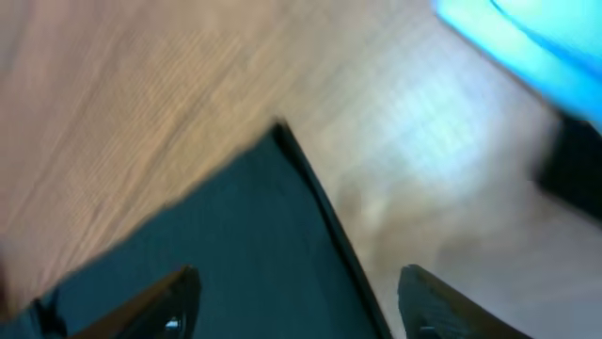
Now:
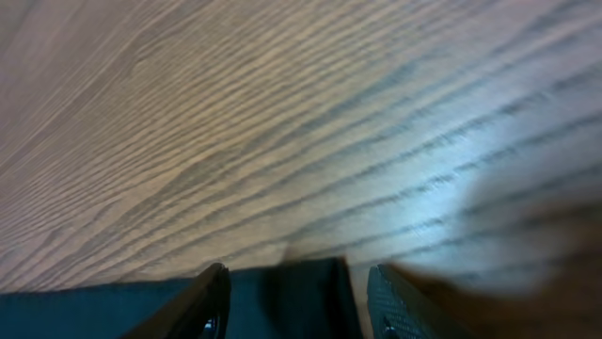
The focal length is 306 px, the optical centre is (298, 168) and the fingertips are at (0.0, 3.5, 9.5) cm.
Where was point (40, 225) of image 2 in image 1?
[83, 210]
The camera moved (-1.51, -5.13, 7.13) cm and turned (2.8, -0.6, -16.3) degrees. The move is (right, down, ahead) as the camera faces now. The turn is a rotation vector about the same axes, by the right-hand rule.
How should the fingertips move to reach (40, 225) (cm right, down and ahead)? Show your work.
Match in image 1: (83, 210)
Lens distortion: small
With the camera's turn undone = (83, 210) rotated by (-2.8, 0.6, 16.3) degrees = (82, 163)
Shift in y = 163 - 225 = -62 px
Pixels from centre = 163 - 168 = -5 px
Depth = (focal length * move down - pixels from centre * move ahead) / shift = (306 * (-5.13) - (-5) * 7.13) / (-62) = (-1569.78 - (-35.65)) / (-62) = -1534.13 / (-62) = 24.7 cm
Right of the camera ≈ -21.1 cm
Down from the camera ≈ 4.7 cm
Offset = (right, down, depth) - fingertips = (-21.1, 4.7, 24.7) - (0.0, 3.5, 9.5) = (-21.1, 1.2, 15.2) cm
Would closing now pinch that exact spot? no
